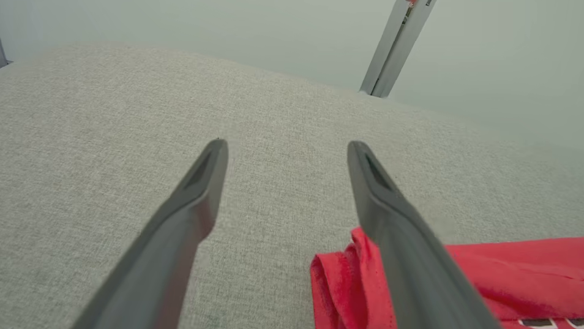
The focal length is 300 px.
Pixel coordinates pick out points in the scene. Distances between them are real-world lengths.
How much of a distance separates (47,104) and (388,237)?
318mm

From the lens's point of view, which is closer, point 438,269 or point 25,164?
point 438,269

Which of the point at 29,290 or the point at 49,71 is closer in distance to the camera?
the point at 29,290

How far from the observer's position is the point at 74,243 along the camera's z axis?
0.176 metres

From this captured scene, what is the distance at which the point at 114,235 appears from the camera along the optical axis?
7.29 inches

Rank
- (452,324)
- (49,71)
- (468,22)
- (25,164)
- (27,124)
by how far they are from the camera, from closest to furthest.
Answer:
(452,324) < (25,164) < (27,124) < (49,71) < (468,22)

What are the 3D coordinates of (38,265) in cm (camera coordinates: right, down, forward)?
(-14.4, 5.8, 16.4)

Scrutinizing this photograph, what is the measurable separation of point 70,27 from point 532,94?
116.1 cm

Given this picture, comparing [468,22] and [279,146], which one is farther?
[468,22]

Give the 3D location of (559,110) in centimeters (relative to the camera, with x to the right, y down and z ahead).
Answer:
(67.2, -13.5, 74.4)

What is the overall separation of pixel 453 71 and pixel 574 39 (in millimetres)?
254

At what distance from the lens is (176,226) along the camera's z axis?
0.072 meters

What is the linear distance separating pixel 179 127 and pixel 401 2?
571mm

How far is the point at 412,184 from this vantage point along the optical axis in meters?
0.283

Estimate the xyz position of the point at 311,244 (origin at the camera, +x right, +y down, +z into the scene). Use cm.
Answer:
(1.3, 5.5, 21.3)

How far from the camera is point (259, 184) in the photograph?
0.240 m

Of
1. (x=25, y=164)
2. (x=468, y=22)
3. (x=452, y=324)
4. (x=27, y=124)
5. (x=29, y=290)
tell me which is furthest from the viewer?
(x=468, y=22)

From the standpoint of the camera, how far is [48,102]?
0.261 meters

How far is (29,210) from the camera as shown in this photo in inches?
7.20

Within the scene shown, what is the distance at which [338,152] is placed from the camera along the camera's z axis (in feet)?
0.960

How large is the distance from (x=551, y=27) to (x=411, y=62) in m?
0.294

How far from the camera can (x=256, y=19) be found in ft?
2.123
